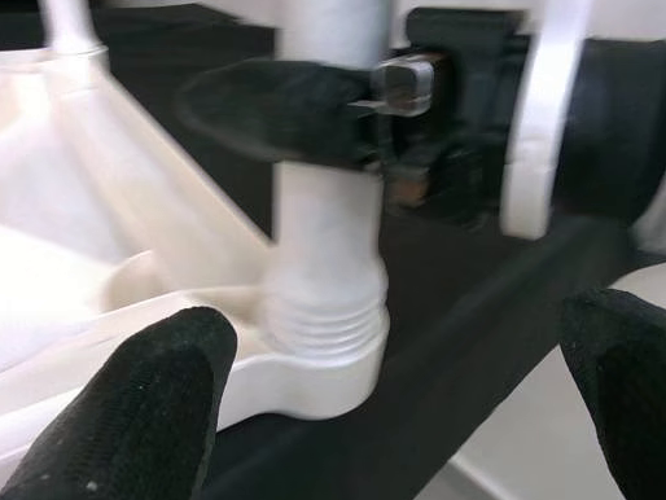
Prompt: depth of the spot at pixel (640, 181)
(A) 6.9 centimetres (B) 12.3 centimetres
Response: B

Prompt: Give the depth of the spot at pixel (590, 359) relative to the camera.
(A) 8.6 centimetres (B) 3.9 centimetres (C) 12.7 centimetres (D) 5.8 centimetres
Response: A

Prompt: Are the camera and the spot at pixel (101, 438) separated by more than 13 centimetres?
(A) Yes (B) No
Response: B

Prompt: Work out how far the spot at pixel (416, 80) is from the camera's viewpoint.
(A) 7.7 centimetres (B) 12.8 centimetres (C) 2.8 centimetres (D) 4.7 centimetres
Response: B

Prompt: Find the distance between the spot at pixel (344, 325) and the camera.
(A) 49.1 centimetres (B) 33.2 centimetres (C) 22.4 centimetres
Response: C

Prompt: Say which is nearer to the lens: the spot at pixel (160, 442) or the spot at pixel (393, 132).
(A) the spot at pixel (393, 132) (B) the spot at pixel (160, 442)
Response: B

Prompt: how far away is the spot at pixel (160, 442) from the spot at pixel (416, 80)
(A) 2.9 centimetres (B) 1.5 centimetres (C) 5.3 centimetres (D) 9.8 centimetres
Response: D

